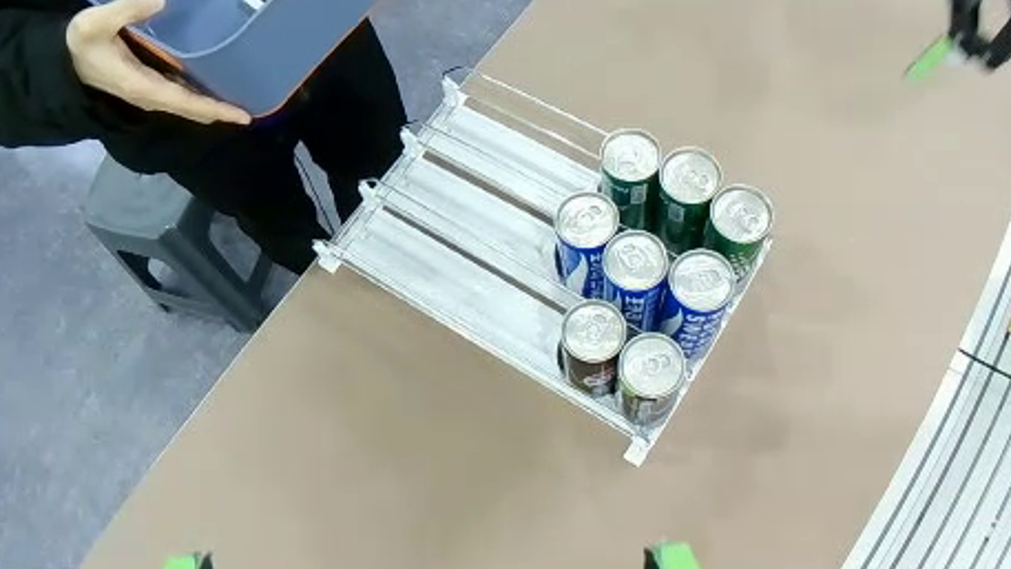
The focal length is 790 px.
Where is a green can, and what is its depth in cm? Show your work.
Position in the image: (629, 153)
Endpoints: (603, 177), (656, 180)
Apparent size = √((656 − 603)² + (180 − 177)²) = 53 px
Real size ≈ 4.4 cm
Depth = focal length × real size / apparent size = 790 × 4.4 / 53 = 65.6 cm
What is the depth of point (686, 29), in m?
0.83
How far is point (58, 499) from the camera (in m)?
1.76
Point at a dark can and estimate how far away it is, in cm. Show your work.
Position in the image: (593, 326)
Endpoints: (561, 340), (620, 353)
Apparent size = √((620 − 561)² + (353 − 340)²) = 60 px
Real size ≈ 4.7 cm
Depth = focal length × real size / apparent size = 790 × 4.7 / 60 = 61.9 cm
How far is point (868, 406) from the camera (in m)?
0.66
